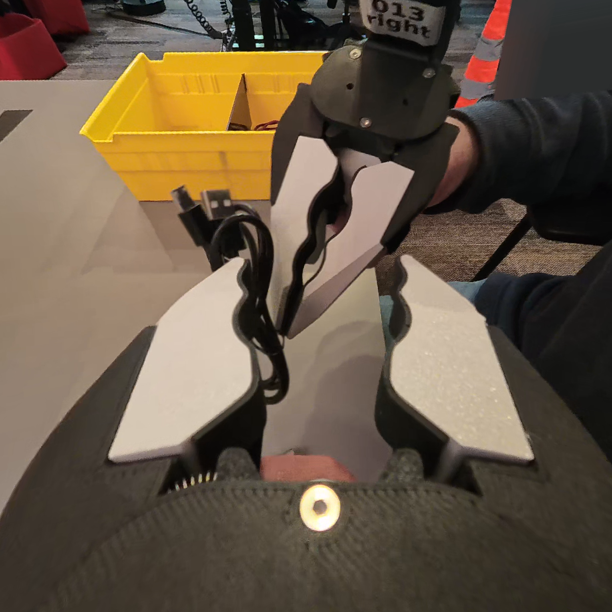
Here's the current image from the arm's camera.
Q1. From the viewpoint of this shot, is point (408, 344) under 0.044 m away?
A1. No

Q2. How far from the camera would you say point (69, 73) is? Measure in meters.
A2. It's about 2.191 m away.

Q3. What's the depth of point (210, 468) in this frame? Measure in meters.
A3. It's about 0.071 m away.

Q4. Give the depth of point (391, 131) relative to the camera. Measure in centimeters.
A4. Depth: 15.2 cm.

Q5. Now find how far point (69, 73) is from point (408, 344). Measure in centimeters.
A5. Roughly 311.6 cm in a straight line.

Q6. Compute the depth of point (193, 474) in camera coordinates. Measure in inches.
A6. I'd estimate 2.7 in.

